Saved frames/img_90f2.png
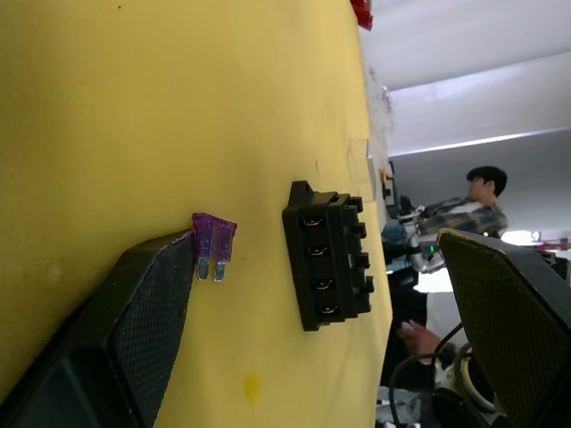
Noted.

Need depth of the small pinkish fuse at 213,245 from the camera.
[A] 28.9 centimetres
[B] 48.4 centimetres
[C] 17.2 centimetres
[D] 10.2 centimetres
D
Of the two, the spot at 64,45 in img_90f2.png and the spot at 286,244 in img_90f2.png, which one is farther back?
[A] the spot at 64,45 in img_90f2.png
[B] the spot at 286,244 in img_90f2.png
B
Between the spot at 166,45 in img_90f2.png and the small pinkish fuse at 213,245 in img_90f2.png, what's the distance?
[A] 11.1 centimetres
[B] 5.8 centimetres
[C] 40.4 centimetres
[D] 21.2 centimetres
B
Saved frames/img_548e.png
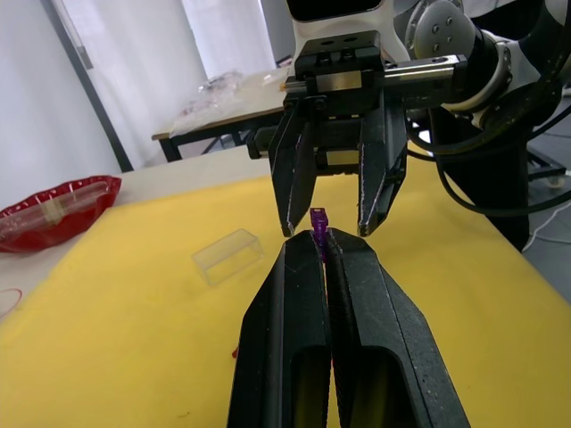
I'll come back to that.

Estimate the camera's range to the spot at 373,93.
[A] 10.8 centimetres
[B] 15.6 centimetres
B
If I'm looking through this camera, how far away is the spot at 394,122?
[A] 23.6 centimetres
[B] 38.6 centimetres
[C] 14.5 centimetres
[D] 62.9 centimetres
C
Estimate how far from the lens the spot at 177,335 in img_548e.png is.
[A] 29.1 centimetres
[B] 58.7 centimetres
A
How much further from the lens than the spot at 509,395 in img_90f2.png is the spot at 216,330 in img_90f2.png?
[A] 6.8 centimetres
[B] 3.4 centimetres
B
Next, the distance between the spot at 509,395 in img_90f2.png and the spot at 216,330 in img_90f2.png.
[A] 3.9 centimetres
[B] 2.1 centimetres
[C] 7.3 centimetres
C
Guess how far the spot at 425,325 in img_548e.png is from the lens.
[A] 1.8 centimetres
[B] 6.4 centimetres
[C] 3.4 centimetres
B
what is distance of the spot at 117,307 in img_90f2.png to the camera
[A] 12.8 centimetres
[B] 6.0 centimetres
B
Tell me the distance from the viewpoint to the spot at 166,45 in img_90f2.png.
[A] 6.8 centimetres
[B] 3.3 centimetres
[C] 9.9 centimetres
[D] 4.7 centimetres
C
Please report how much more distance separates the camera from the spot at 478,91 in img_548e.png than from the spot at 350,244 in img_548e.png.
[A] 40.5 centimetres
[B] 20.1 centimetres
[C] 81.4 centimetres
B
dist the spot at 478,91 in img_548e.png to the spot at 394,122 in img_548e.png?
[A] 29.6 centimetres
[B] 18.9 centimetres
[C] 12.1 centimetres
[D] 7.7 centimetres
B
